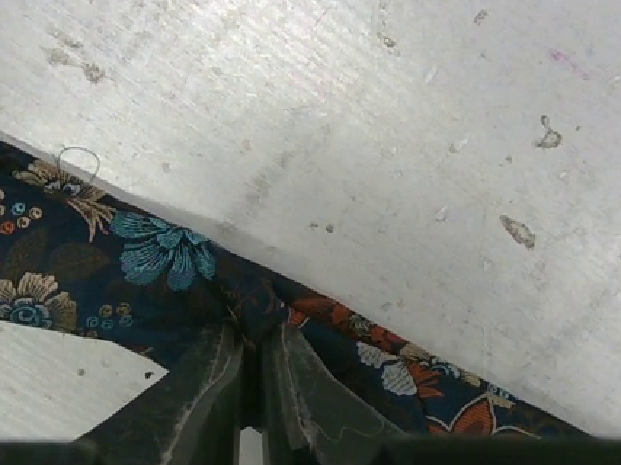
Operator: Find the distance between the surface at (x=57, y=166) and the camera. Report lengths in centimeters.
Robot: 15.1 cm
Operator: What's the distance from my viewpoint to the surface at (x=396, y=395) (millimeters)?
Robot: 153 mm
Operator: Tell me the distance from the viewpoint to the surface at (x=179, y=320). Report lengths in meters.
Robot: 0.149 m
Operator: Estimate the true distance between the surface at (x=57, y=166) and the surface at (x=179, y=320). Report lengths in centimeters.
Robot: 4.8 cm
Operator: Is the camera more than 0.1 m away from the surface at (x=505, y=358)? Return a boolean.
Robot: true
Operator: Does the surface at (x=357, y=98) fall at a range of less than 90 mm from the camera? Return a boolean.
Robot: false
